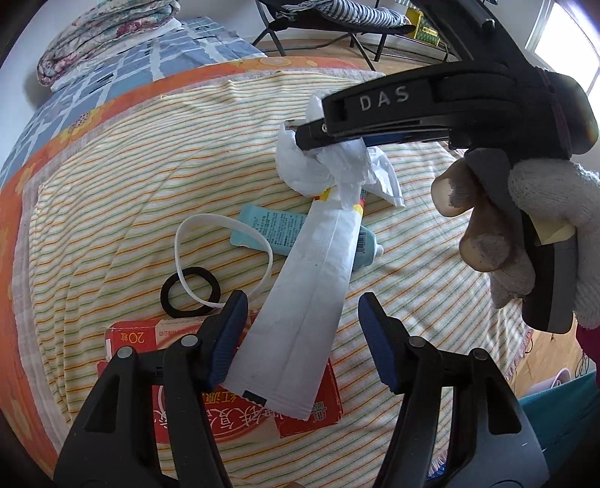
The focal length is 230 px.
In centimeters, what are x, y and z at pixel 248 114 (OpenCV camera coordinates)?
(-6.0, -13.9, 23.2)

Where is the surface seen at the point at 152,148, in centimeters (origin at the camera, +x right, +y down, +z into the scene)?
(-15.3, -9.2, 19.1)

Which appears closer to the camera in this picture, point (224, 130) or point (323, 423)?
point (323, 423)

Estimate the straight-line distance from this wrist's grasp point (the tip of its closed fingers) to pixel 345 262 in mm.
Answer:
35

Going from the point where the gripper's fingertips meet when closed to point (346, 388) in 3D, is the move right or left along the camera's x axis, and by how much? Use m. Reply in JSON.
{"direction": "right", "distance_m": 0.030}

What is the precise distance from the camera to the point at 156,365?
0.210 ft

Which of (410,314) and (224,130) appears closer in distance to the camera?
(410,314)

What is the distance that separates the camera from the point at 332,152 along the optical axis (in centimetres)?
14.4

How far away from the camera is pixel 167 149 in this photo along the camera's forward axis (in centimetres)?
19.2

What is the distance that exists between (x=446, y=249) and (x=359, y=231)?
0.10 m

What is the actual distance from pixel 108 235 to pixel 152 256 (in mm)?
53

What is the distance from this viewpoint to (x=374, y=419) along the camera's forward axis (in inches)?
4.59

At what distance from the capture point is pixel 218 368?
0.07 m

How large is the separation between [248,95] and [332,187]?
189 mm

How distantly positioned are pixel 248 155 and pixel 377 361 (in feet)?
0.63

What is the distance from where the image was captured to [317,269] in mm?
130

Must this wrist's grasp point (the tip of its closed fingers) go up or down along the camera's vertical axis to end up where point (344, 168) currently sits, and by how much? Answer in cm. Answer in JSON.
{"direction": "up", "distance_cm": 8.0}

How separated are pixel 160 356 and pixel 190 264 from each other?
0.287 feet

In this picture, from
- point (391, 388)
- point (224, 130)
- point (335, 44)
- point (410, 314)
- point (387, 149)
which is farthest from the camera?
point (335, 44)

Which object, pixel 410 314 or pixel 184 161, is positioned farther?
pixel 184 161

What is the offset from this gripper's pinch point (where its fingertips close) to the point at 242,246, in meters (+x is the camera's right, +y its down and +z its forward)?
(-0.041, -0.028, 0.028)

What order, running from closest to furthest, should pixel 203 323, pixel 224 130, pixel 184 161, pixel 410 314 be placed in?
pixel 203 323 < pixel 410 314 < pixel 184 161 < pixel 224 130

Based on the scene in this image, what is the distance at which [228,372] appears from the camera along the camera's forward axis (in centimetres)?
8.9

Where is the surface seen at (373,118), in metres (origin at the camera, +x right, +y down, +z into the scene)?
(0.028, -0.046, 0.079)

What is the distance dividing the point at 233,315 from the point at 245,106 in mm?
238

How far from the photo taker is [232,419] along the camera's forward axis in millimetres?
93

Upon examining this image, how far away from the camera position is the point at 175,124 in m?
0.21
